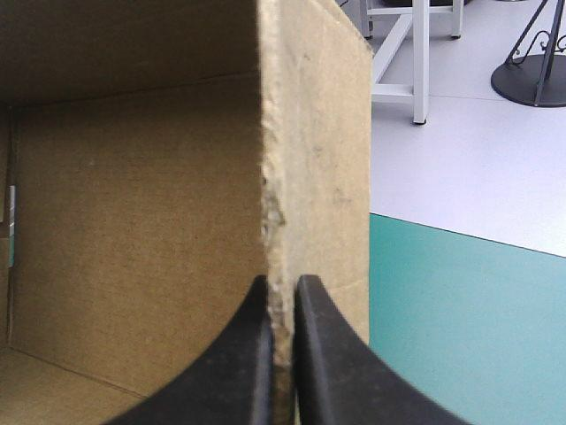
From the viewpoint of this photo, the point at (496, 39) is 120 in away.
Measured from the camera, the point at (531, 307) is 20 in away.
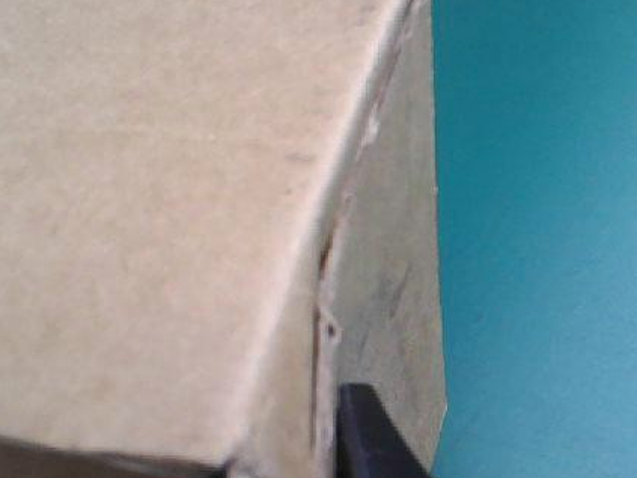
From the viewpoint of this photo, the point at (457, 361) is 11 in away.
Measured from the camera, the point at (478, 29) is 14 in away.
